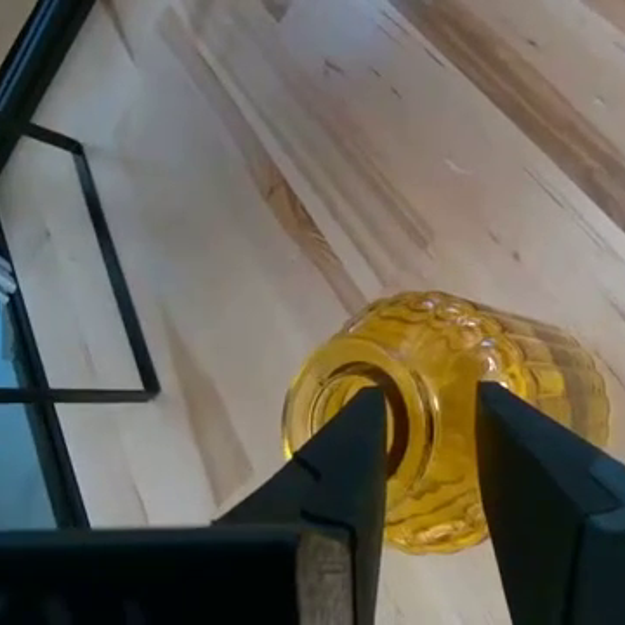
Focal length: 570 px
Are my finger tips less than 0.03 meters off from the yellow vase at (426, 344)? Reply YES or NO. YES
